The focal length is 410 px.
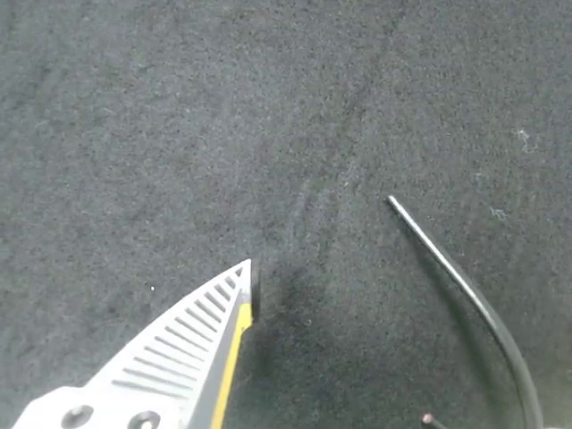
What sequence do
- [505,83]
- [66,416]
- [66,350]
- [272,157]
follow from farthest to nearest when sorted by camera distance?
[505,83] → [272,157] → [66,350] → [66,416]

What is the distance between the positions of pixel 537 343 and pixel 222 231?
0.125 metres

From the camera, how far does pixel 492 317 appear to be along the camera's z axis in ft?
0.500

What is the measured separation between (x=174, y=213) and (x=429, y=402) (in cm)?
11.3

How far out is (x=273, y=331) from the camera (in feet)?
0.472

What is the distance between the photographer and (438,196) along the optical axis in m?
0.166

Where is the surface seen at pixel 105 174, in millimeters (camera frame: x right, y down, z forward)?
(-65, -13, 155)

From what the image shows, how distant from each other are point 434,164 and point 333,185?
0.146ft

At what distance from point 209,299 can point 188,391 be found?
32 mm

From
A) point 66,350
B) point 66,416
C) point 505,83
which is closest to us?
point 66,416

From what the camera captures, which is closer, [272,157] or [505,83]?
[272,157]

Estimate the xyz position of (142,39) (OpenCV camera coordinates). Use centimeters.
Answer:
(-5.8, -7.3, 17.5)

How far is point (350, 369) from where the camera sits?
0.143 metres

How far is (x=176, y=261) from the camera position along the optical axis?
14.8cm

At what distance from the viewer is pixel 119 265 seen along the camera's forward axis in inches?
5.73

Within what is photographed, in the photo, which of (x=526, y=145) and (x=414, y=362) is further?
(x=526, y=145)

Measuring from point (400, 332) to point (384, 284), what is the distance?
18 millimetres

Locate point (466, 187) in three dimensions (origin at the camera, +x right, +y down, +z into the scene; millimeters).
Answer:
(79, -9, 169)

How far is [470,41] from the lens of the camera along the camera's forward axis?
0.631ft

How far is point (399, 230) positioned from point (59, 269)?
4.98 inches

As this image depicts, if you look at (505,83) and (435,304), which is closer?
(435,304)

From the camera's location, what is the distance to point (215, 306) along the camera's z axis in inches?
4.28

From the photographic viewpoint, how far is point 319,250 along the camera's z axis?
15.4 centimetres
